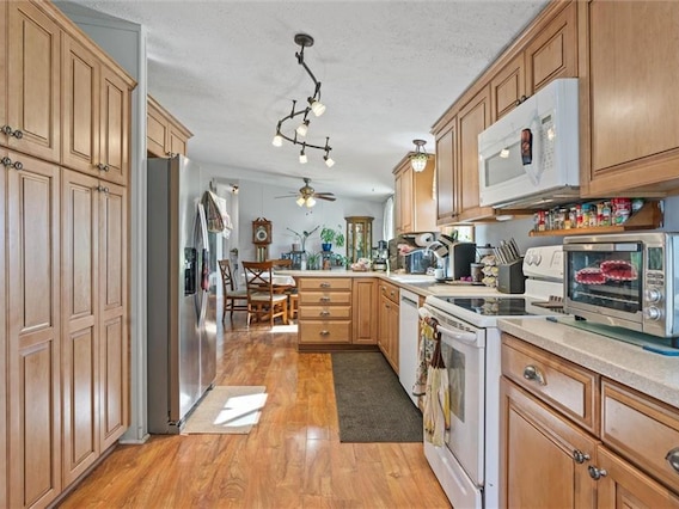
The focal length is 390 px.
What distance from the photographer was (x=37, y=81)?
1.44 meters

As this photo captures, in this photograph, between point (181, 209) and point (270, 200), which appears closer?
point (181, 209)

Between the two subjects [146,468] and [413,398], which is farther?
[413,398]

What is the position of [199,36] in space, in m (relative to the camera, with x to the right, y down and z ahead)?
(-0.83, -1.28, 2.26)

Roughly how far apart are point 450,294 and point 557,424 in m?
1.12

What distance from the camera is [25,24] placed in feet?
4.52

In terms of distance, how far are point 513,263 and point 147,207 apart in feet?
7.27

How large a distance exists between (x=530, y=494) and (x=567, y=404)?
1.24ft

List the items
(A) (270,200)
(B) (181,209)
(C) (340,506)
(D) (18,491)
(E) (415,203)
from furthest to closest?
(A) (270,200) > (E) (415,203) > (B) (181,209) > (C) (340,506) > (D) (18,491)

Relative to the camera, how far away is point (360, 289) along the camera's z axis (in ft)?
13.9

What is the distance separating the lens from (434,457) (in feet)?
6.38

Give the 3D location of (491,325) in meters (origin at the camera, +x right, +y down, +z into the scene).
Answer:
(0.57, 0.27, 1.50)

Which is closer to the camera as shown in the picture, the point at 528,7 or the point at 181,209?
the point at 528,7

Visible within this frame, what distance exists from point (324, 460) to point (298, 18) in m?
2.32

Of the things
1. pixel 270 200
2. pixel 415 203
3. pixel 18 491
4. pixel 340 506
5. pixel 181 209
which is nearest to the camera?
pixel 18 491

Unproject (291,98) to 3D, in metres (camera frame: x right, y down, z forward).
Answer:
(-0.39, -1.26, 3.14)

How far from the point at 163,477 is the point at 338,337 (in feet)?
8.20

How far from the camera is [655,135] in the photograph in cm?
117

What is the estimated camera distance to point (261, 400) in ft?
9.38

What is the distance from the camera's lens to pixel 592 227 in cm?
176

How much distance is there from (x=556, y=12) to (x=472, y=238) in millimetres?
1957

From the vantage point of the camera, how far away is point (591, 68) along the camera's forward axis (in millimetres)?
1445

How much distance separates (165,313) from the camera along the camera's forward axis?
7.64 ft
